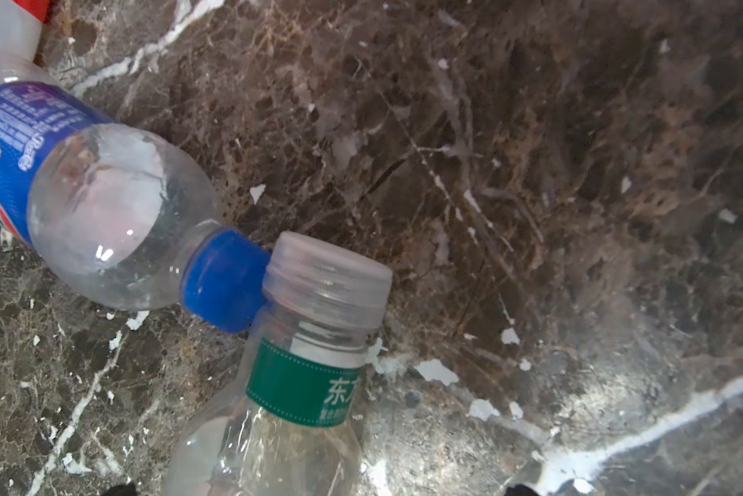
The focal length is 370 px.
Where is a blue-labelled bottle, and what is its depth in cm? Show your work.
Position in the image: (82, 183)
Opposite edges: (42, 257), (121, 124)
Size in pixels = √((121 - 42)² + (257 - 124)²) = 155 px
True size ≈ 4.9 cm
Distance from the camera = focal length · true size / size in pixels = 370 · 4.9 / 155 = 11.7 cm
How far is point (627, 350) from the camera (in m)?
0.12
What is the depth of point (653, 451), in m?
0.12
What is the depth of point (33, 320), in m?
0.21
